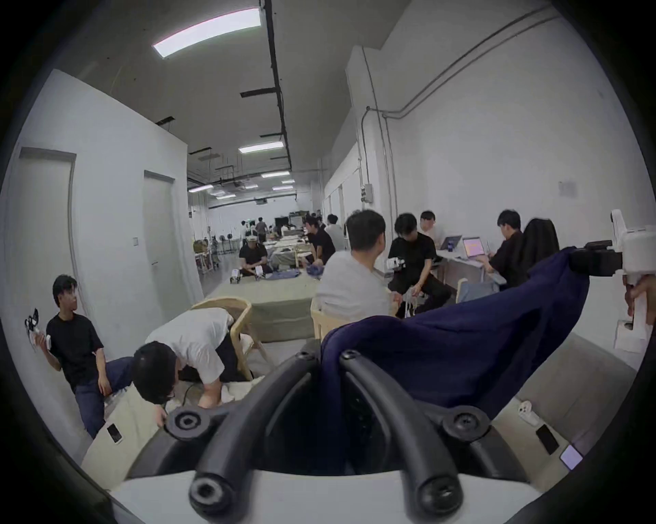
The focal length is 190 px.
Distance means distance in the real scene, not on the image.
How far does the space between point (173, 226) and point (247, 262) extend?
4.722ft

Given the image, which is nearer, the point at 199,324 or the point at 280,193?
the point at 199,324

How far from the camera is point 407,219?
1.814 meters

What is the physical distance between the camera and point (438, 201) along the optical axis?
2605 mm

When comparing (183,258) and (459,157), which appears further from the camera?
(183,258)

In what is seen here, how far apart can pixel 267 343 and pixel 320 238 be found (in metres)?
2.035

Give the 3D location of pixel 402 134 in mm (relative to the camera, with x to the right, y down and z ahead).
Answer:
(1452, -2490, 3070)

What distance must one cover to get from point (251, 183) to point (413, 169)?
5597 mm

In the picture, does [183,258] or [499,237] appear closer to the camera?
[499,237]

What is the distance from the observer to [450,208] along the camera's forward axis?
7.804 feet

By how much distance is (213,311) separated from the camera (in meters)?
1.049

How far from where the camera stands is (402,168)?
321.3 cm

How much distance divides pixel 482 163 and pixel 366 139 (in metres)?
2.518

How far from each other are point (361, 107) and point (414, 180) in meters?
2.023

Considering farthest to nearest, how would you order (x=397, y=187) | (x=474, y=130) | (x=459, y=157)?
(x=397, y=187) > (x=459, y=157) > (x=474, y=130)

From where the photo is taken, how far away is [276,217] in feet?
21.324

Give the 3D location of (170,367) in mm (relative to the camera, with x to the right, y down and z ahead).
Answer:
(-639, 424, 538)

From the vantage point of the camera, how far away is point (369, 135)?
3.273 meters

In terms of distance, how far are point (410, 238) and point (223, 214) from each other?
641.8cm

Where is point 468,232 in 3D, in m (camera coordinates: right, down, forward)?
(1.826, -0.401, 2.095)

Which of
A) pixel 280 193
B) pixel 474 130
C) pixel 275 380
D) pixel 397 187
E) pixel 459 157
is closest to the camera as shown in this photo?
pixel 275 380

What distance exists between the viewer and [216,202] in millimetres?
6212

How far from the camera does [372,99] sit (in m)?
2.896
